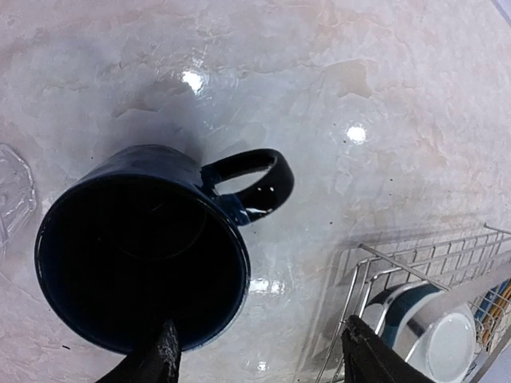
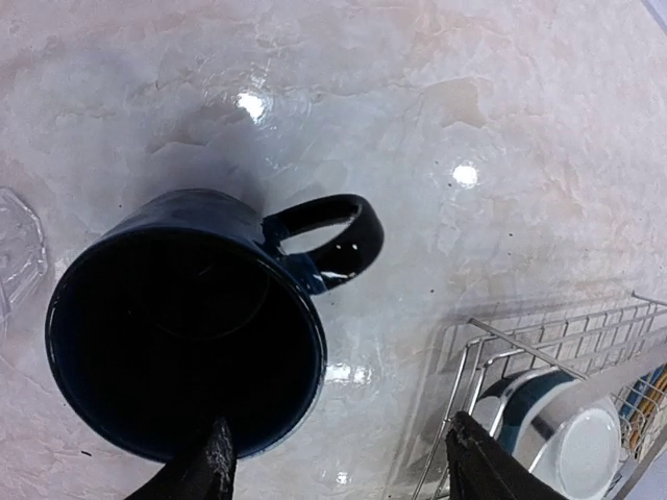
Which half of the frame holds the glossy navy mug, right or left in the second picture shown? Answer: left
